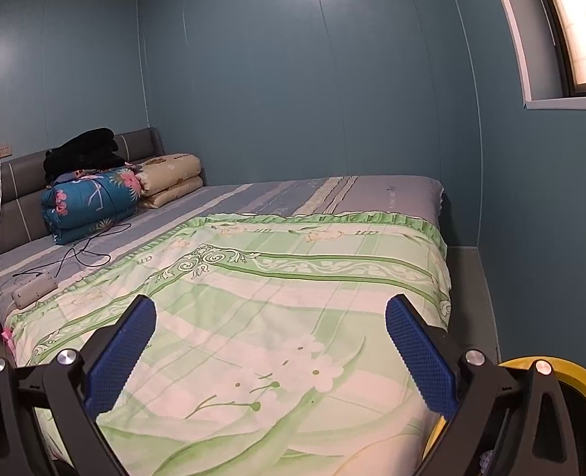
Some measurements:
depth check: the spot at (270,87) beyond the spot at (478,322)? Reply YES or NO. YES
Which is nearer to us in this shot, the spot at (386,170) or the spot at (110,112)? The spot at (386,170) is closer to the camera.
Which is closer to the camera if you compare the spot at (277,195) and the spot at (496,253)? It looks like the spot at (496,253) is nearer.
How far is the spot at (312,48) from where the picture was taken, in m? Approximately 1.52 m.
